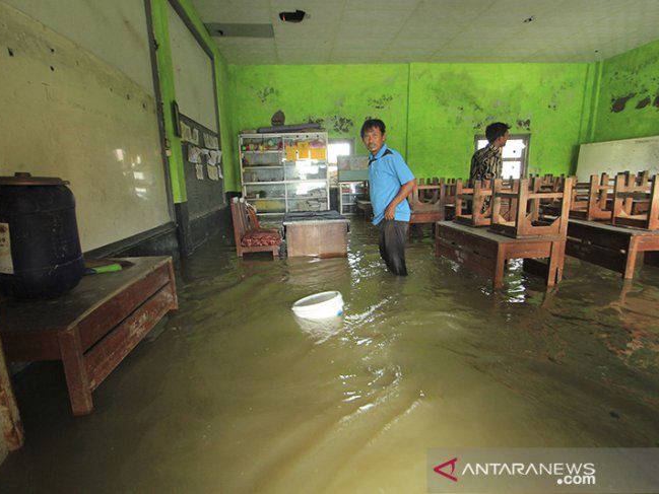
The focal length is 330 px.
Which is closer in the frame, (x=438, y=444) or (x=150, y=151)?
(x=438, y=444)

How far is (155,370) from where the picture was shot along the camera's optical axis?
6.43 feet

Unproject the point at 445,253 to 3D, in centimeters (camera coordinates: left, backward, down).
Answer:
(-150, -440, 8)

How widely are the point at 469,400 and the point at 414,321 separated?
925 mm

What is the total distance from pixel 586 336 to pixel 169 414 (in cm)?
267

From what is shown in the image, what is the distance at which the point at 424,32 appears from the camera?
7.30 meters

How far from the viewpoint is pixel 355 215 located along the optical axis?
31.7ft

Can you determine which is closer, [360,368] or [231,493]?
[231,493]

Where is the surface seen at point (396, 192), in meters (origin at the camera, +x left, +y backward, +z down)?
(-0.69, -3.47, -0.57)

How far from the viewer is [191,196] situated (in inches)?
213

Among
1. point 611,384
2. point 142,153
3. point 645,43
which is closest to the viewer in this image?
point 611,384

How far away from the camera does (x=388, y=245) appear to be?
364 cm

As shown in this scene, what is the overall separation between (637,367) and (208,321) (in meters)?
2.83

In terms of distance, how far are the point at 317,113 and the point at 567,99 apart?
7.18 metres

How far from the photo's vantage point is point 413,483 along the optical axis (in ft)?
4.11

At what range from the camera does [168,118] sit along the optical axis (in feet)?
14.6

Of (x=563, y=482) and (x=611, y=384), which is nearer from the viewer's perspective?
(x=563, y=482)

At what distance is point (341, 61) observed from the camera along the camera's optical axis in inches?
344

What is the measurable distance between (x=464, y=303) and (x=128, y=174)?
3554 millimetres

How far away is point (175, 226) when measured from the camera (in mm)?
4551

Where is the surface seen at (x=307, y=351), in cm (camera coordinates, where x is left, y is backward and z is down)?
(15, -216, 69)

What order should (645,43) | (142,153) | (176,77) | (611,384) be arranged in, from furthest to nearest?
(645,43), (176,77), (142,153), (611,384)

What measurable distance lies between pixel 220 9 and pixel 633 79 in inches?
402
